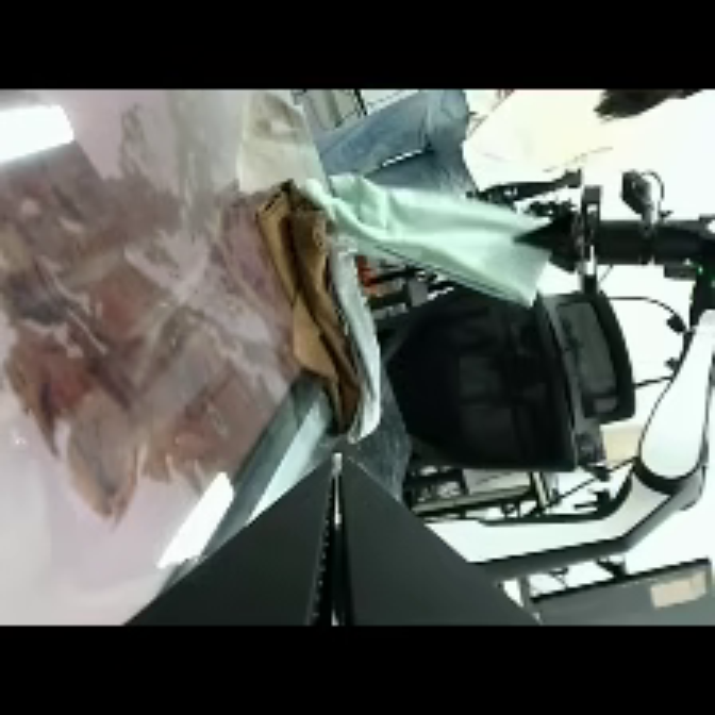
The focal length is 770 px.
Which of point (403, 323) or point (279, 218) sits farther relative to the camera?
point (403, 323)

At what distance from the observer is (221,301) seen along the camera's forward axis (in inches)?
30.69

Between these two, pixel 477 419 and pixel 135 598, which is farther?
pixel 477 419

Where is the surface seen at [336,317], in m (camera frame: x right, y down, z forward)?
(0.005, -0.068, 0.999)

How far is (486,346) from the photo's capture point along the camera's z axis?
176.1cm

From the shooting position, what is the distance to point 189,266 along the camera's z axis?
0.73 metres

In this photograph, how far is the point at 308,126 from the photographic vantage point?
116.0 cm

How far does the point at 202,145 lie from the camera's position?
0.80 meters

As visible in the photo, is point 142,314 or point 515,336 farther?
point 515,336

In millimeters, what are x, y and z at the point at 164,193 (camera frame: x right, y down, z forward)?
(-156, -163, 707)

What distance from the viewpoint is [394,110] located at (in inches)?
92.72

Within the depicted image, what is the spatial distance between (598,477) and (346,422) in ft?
8.19

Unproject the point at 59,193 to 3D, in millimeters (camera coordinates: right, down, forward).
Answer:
(-201, -130, 561)

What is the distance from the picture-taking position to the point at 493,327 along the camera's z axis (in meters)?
1.75

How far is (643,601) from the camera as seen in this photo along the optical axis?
1.68m

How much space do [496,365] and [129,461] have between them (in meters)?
1.29

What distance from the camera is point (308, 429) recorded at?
0.94 m

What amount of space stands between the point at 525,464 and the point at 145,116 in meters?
1.32

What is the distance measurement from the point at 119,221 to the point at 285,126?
497 millimetres

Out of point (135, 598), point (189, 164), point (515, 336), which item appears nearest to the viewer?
point (135, 598)

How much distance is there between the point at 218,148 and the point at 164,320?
267 mm

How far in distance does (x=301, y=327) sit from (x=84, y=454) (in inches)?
18.17

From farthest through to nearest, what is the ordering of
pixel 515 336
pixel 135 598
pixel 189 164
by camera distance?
1. pixel 515 336
2. pixel 189 164
3. pixel 135 598
